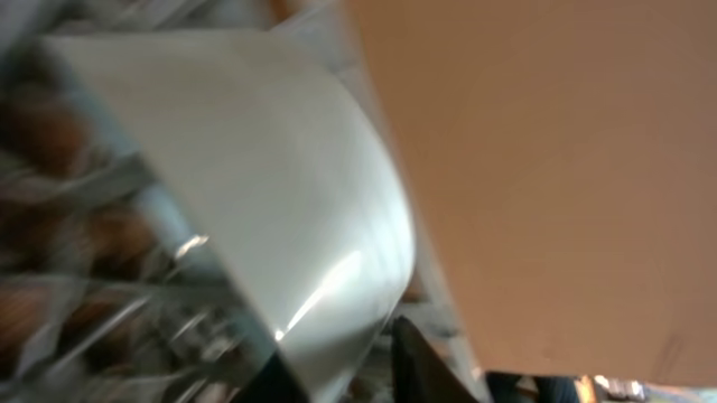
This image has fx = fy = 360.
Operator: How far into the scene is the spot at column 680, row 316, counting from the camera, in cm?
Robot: ~35.8 cm
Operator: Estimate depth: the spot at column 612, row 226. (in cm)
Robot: ~34.0 cm
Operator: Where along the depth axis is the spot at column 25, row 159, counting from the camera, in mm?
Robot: ~142 mm
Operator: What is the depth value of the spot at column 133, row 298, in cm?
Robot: ~16.9 cm
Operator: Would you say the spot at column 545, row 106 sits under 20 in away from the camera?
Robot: Yes
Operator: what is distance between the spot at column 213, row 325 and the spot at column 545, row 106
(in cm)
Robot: ~30.3 cm
